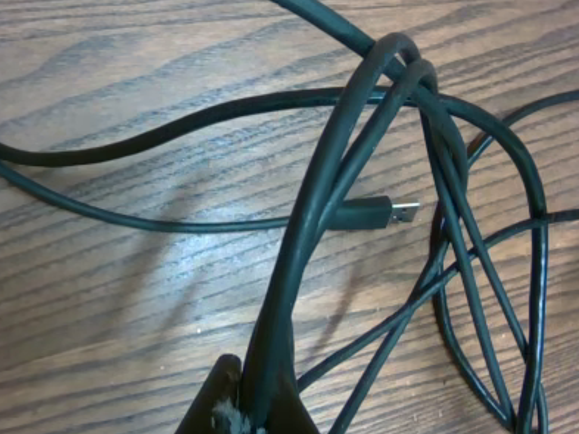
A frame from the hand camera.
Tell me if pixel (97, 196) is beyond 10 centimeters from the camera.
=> Yes.
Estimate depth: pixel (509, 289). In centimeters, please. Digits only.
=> 23.7
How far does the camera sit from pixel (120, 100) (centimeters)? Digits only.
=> 18.5
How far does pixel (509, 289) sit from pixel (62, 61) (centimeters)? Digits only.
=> 22.3
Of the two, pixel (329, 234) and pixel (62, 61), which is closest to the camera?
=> pixel (62, 61)
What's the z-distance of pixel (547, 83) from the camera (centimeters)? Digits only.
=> 25.6
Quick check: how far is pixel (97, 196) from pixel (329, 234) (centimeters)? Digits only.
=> 9.6
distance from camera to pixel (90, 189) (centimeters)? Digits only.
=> 17.8
